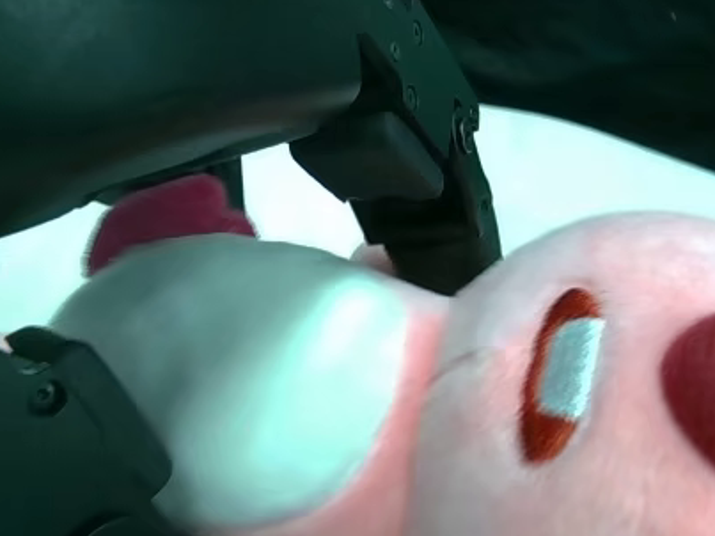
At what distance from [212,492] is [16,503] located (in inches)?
0.91

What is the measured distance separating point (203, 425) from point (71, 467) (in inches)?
0.65

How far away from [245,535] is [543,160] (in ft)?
1.17

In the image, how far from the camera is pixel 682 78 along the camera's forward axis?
663 mm

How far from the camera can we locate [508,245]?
347mm

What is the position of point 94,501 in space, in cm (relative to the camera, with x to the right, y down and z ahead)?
(-3.1, 2.8, 8.3)

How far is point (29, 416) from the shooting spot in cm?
8.0

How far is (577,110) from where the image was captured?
70.6 cm

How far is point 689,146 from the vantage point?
2.281 feet

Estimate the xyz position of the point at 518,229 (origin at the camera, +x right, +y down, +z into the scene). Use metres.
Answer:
(0.082, -0.019, 0.359)

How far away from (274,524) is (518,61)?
680 millimetres

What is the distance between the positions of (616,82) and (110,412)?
2.256 feet

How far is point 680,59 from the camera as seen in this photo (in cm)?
65.3

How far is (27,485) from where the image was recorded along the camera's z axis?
0.260 feet

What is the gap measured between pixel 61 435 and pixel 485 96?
69.3 cm

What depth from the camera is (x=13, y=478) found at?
0.257 ft

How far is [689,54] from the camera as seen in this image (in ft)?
2.13

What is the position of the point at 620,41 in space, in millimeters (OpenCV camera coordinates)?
(247, -213, 661)
